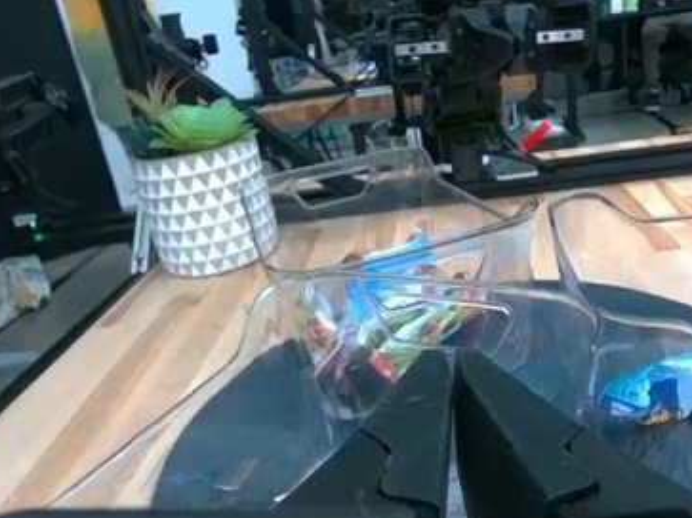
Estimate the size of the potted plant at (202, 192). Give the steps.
Real span ≈ 17.2 cm
Edge pixels: (182, 103), (221, 272)
Span in pixels = √((221 - 182)² + (272 - 103)²) = 173 px
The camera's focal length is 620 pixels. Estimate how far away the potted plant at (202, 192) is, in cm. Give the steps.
Depth = focal length · real span / span in pixels = 620 · 17.2 / 173 = 61.6 cm
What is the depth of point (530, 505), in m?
0.07
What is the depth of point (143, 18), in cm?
67.9
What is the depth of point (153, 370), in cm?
47.7
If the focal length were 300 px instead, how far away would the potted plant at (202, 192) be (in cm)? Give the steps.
Depth = focal length · real span / span in pixels = 300 · 17.2 / 173 = 29.8 cm
